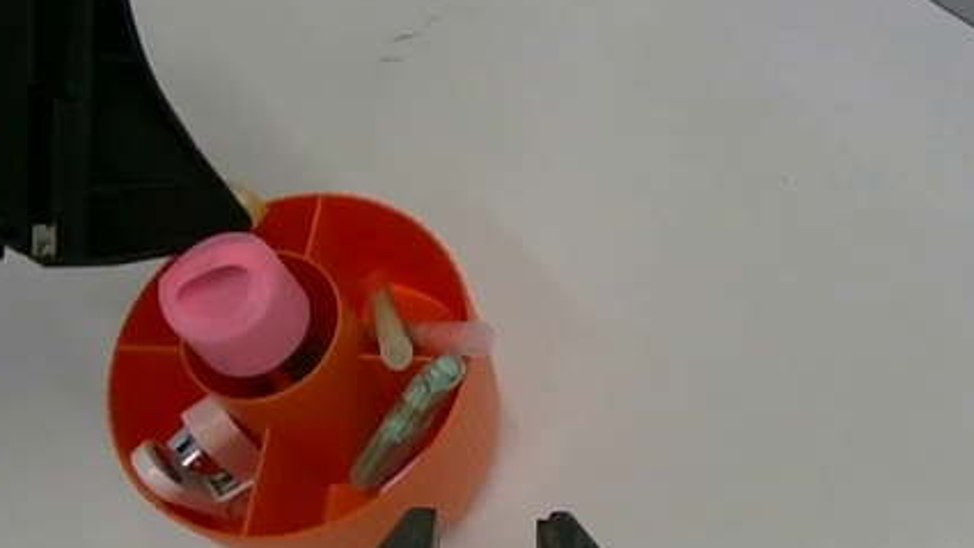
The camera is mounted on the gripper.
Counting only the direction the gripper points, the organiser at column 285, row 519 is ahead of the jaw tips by 111 millimeters.
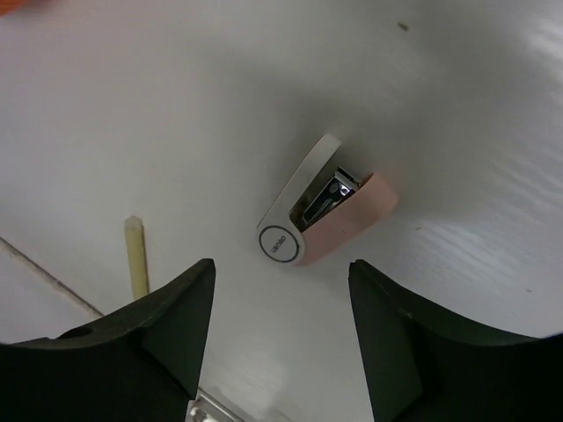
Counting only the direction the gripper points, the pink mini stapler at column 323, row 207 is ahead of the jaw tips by 26 millimeters.
